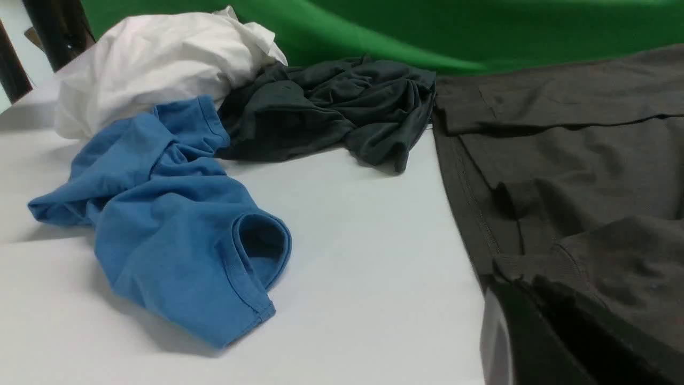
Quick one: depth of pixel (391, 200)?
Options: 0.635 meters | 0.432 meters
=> 0.432 meters
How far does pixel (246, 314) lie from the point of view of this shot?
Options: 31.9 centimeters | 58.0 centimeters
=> 31.9 centimeters
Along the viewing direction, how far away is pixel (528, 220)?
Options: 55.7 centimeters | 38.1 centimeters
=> 38.1 centimeters
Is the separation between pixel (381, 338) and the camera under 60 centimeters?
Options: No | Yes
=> Yes
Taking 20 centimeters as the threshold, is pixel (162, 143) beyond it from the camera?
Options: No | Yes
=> Yes
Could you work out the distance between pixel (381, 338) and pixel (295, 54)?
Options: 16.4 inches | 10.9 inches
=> 16.4 inches
